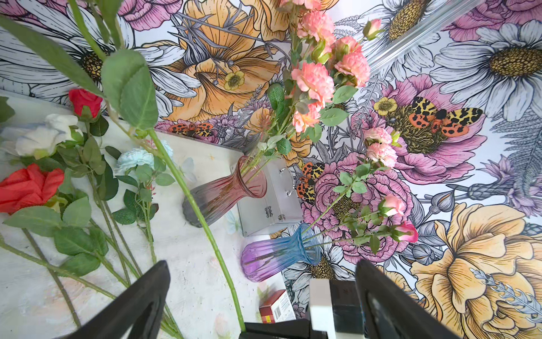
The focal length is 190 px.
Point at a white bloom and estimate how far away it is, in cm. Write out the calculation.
Location: (490, 69)
Opposite edges: (485, 27), (485, 113)
Size in pixels = 113 - 27 = 86 px
Real size ~ 22.3 cm
Distance from the camera = focal length * real size / size in pixels = 190 * 22.3 / 86 = 49.3 cm
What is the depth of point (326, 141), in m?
0.742
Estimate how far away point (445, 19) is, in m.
0.559
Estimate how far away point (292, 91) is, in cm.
35.0
